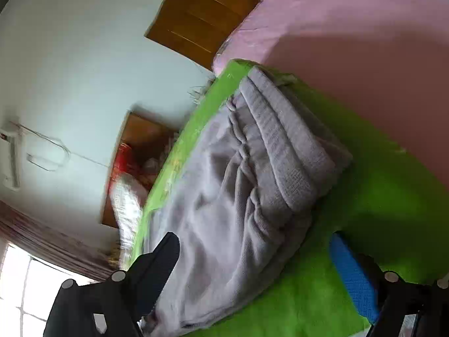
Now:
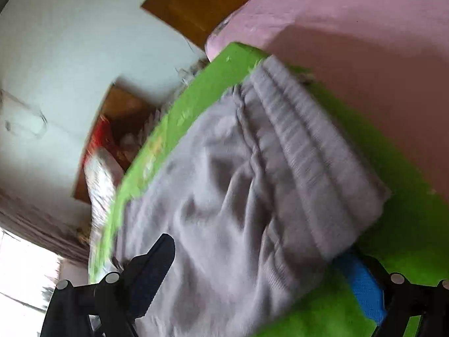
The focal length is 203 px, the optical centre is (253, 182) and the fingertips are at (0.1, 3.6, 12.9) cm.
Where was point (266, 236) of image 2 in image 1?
[249, 201]
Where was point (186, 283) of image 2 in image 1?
[197, 266]
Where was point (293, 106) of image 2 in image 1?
[269, 103]
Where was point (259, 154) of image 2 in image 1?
[245, 144]
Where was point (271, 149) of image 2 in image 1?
[253, 138]
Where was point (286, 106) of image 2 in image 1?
[264, 104]
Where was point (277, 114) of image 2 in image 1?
[258, 111]
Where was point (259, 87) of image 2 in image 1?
[245, 93]
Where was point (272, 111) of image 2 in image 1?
[254, 110]
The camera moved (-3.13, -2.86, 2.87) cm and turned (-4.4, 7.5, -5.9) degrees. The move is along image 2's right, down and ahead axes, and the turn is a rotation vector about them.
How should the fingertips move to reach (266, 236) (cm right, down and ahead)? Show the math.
Same point in image 1: (249, 201)
Lens distortion: small
Without the rotation = (249, 201) rotated by (4.4, -7.5, 5.9) degrees = (221, 184)
Parallax in y = 184 - 236 = -52 px
Pixels from centre = 184 - 182 = 2 px
Depth = (focal length * move down - pixels from centre * move ahead) / parallax = (203 * (-2.86) - 2 * 2.87) / (-52) = (-580.58 - 5.74) / (-52) = -586.32 / (-52) = 11.3 cm
Right of the camera = (x - centre x) * depth / focal length = (266 - 253) * 11.3 / 203 = 0.7 cm
Down from the camera = (y - centre y) * depth / focal length = (236 - 182) * 11.3 / 203 = 3.0 cm
From the fingertips = (right, down, depth) - fingertips = (0.7, 3.0, 11.3) - (0.1, 3.6, 12.9) = (0.6, -0.6, -1.6) cm
Between the fingers? yes
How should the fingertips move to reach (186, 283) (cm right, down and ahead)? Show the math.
Same point in image 1: (197, 266)
Lens distortion: too large to triangulate
Estimated depth ≈ 16.3 cm
Right of the camera ≈ -6.2 cm
Down from the camera ≈ 9.3 cm
From the fingertips = (right, down, depth) - fingertips = (-6.2, 9.3, 16.3) - (0.1, 3.6, 12.9) = (-6.3, 5.7, 3.4) cm
Between the fingers? no
